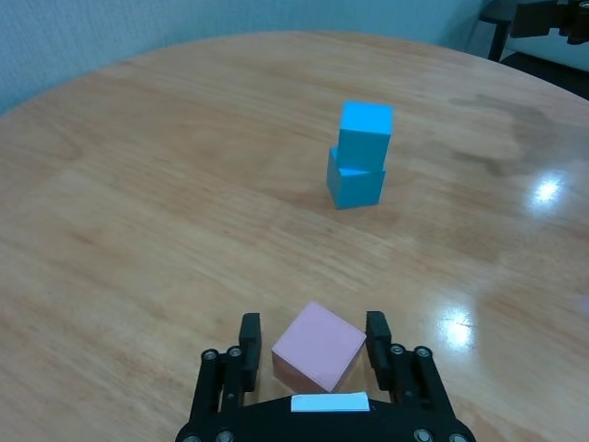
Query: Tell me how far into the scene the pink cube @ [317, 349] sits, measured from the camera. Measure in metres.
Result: 0.160
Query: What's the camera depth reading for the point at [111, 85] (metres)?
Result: 0.372
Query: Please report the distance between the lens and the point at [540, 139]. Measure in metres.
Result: 0.317
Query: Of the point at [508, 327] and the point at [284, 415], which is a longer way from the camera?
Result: point at [508, 327]
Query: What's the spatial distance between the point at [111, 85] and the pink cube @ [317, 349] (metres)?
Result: 0.343
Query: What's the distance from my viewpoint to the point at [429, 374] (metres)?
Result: 0.133
